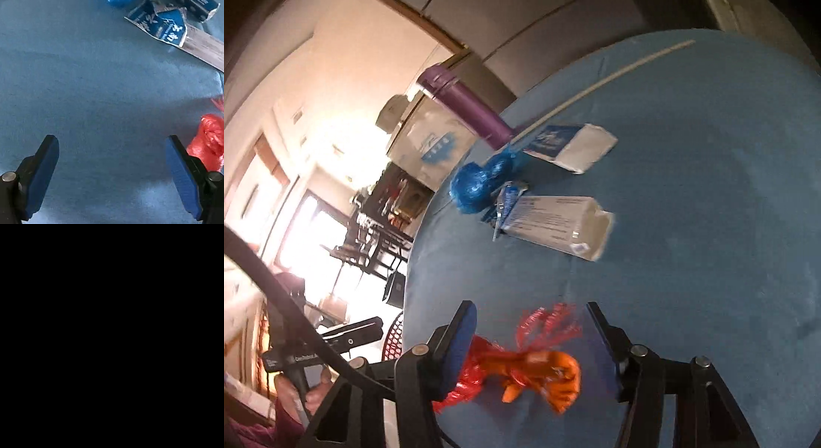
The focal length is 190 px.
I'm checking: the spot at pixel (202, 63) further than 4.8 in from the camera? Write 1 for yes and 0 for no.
1
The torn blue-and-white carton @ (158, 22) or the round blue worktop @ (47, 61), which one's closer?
the round blue worktop
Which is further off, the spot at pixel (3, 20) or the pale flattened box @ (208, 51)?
the pale flattened box @ (208, 51)
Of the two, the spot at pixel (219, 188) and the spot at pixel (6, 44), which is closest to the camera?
the spot at pixel (219, 188)
